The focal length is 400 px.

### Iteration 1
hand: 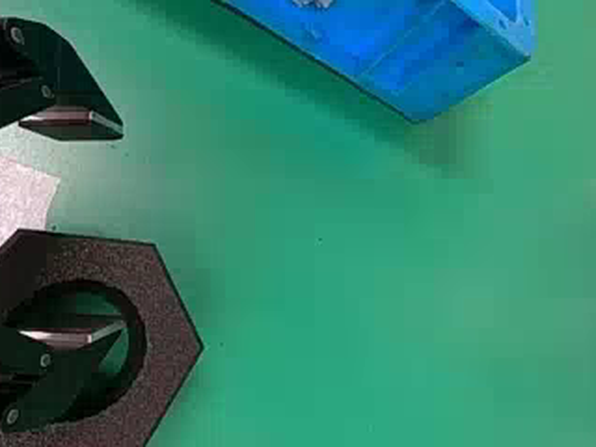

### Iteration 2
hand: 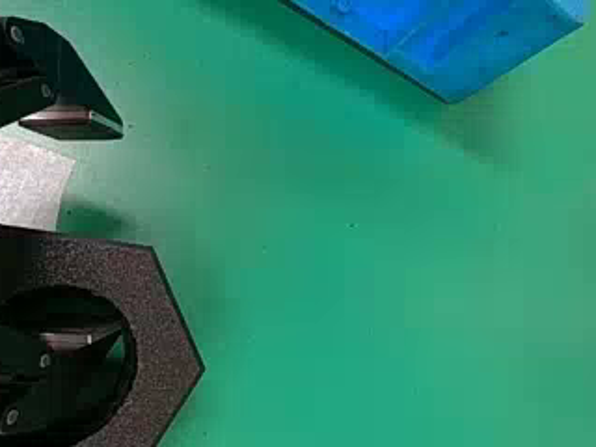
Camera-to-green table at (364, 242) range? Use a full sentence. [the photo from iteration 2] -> The estimated depth of the green table at (364, 242) from the camera is 253 millimetres.
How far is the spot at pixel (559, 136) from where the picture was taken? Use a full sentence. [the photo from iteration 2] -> The spot at pixel (559, 136) sits 392 millimetres from the camera.
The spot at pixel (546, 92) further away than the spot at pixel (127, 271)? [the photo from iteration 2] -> yes
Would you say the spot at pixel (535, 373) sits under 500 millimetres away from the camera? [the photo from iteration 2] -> yes
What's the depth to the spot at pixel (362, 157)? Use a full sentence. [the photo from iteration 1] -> The camera is separated from the spot at pixel (362, 157) by 308 millimetres.
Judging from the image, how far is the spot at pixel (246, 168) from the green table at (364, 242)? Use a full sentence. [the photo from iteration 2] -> The straight-line distance between the spot at pixel (246, 168) and the green table at (364, 242) is 86 millimetres.
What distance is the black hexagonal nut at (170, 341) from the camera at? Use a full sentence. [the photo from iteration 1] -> Looking through the camera, the black hexagonal nut at (170, 341) is about 160 millimetres away.
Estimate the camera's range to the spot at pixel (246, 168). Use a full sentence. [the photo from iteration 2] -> Looking through the camera, the spot at pixel (246, 168) is about 228 millimetres away.
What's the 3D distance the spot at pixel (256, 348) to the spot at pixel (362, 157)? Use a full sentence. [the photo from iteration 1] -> The vector from the spot at pixel (256, 348) to the spot at pixel (362, 157) has a length of 162 millimetres.
